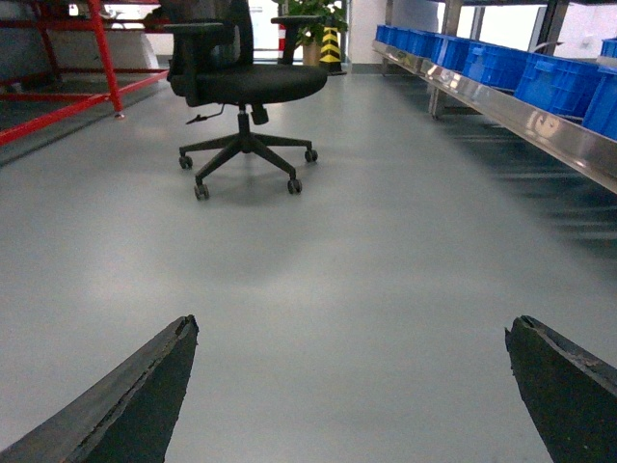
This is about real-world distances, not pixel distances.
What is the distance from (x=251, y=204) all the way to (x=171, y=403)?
1.419 m

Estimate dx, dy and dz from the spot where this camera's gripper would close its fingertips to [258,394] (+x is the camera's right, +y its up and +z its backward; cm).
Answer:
(-12.0, -28.1, -65.6)

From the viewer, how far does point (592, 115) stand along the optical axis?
102.7 cm

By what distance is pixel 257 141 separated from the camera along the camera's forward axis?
166.3 cm

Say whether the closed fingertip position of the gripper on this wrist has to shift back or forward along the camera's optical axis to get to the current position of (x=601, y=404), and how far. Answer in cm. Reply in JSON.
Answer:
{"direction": "back", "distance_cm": 3.2}

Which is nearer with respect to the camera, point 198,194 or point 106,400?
point 106,400

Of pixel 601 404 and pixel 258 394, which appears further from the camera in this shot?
pixel 258 394

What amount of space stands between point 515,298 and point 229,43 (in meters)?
1.481

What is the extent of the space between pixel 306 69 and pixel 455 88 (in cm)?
74.4

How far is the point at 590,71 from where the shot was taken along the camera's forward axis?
1.091m

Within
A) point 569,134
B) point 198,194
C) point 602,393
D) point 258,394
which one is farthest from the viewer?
point 198,194

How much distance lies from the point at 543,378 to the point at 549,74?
1.480 metres

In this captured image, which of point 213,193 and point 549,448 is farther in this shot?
point 213,193

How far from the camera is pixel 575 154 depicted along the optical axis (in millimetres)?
1045

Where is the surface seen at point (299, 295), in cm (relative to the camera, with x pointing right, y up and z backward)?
(-4.2, -14.7, -101.6)

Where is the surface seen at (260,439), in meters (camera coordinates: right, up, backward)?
(-0.096, -0.353, -0.678)

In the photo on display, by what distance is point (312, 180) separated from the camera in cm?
168.6

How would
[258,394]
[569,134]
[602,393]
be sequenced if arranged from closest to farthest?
[602,393] < [258,394] < [569,134]

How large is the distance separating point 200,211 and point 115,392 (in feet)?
4.644

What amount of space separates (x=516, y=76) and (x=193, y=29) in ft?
4.091

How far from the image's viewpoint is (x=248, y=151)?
5.733 feet

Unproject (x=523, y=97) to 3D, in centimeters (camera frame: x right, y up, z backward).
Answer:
(75.4, 51.7, -138.7)

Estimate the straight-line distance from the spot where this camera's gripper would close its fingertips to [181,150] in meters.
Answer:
1.852

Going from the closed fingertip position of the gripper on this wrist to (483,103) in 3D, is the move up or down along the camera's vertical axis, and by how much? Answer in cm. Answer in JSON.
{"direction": "up", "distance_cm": 58.0}

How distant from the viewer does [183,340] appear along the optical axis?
94 mm

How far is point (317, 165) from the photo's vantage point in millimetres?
1854

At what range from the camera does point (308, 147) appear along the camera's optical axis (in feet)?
6.126
